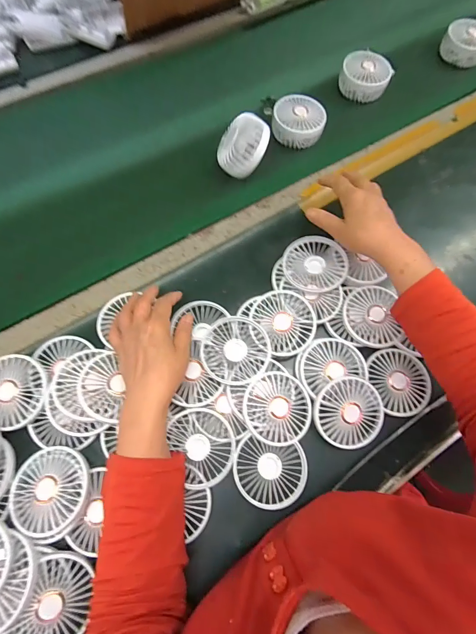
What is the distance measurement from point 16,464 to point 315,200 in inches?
21.49

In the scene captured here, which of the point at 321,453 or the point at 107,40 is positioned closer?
the point at 321,453

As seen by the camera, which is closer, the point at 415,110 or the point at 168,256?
the point at 168,256

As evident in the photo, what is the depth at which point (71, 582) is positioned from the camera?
0.352 metres

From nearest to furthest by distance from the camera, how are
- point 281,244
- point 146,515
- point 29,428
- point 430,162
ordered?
point 146,515 < point 29,428 < point 281,244 < point 430,162

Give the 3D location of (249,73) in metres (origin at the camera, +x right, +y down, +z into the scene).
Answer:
(0.023, -0.507, 0.689)

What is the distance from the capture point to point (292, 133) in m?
0.565

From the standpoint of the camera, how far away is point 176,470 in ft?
1.181

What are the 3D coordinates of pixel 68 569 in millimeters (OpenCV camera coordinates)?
(-181, 270, 354)

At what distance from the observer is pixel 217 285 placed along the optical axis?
48.7 cm

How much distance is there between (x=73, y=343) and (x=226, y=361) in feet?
0.683

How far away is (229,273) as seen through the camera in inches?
19.43

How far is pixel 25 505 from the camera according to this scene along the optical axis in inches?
14.24

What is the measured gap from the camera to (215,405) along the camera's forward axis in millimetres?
421

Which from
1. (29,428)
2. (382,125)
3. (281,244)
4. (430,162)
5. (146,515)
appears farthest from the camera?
(382,125)

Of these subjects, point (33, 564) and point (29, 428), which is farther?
point (29, 428)

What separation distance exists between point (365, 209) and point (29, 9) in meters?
0.768

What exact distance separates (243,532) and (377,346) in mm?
289

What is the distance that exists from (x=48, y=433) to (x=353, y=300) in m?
0.433

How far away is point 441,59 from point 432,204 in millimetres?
378

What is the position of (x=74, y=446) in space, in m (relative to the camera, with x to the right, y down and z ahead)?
(-0.199, 0.157, 0.402)

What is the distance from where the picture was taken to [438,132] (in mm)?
596

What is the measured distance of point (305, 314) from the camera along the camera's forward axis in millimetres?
458
